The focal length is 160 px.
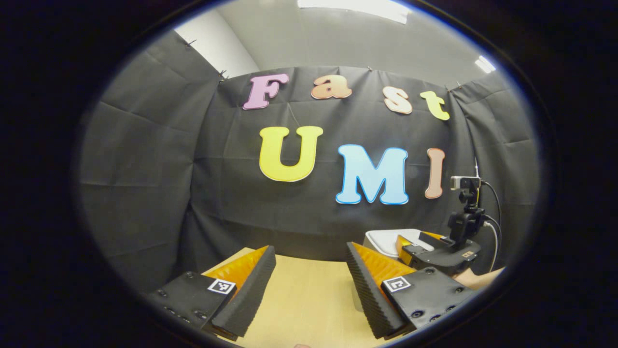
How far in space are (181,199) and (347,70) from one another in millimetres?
1465

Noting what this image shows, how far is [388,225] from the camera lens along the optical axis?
2.250 ft

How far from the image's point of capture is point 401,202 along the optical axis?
671 mm

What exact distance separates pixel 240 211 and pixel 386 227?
80.5cm

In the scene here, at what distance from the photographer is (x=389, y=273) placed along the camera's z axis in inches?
3.17

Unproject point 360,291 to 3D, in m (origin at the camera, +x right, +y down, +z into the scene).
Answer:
(0.038, 0.095, 0.081)

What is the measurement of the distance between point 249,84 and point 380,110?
899 mm

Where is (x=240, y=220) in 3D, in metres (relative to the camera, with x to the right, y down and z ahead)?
(-0.401, 0.272, 0.811)

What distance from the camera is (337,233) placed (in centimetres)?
75.9

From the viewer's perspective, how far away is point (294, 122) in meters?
0.81

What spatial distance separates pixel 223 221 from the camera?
2.693 ft

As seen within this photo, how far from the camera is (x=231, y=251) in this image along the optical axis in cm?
81.4

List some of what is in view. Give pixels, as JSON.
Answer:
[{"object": "wooden table", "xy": [304, 299]}, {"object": "white bin", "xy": [386, 238]}, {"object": "forearm", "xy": [483, 278]}, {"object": "stand", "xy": [468, 199]}]

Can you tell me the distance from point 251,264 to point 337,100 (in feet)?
3.06

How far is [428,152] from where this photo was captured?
679 millimetres
